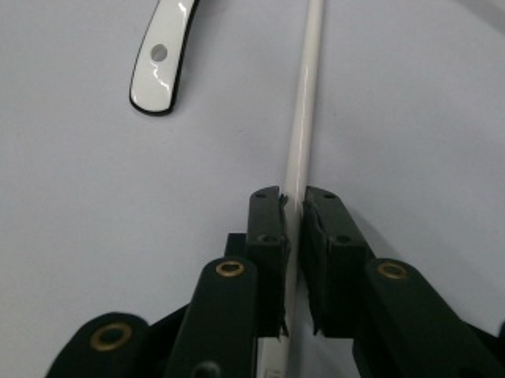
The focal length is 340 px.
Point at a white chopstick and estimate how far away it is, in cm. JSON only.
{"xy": [306, 111], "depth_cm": 11.7}
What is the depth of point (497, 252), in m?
0.099
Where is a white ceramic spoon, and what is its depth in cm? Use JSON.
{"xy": [160, 63], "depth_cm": 12.4}
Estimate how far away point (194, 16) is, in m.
0.133
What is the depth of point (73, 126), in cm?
12.2
